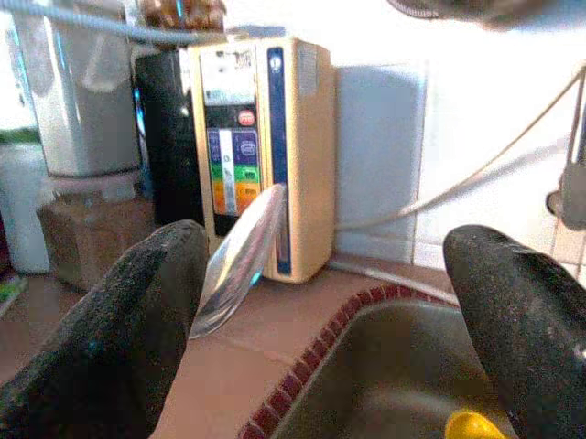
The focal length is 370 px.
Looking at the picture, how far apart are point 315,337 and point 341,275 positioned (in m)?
0.139

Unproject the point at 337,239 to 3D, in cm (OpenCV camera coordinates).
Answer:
(6.9, 3.8, 56.5)

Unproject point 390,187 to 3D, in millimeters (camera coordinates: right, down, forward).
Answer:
(137, -38, 515)

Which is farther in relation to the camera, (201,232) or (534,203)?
(534,203)

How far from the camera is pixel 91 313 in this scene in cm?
6.1

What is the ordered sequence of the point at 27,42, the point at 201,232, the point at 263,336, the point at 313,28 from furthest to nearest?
the point at 313,28
the point at 27,42
the point at 263,336
the point at 201,232

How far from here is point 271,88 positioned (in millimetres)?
382

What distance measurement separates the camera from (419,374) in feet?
1.474

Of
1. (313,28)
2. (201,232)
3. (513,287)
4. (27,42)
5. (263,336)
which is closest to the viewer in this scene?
(513,287)

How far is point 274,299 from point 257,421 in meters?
0.176

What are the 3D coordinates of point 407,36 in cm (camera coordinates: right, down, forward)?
(14.7, -22.6, 46.5)

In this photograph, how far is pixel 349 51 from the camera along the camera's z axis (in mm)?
504

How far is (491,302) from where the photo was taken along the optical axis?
0.079 metres

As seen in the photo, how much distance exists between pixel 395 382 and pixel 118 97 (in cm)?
49.4

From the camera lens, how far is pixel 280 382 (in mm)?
306

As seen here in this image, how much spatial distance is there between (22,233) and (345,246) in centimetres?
45.0

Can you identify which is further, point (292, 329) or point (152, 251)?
point (292, 329)

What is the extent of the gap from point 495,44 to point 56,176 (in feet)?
1.797

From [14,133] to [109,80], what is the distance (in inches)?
6.11

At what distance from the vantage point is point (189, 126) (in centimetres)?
44.0

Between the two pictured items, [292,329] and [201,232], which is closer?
[201,232]

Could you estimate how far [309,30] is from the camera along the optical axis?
522 mm

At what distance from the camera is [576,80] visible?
1.088ft
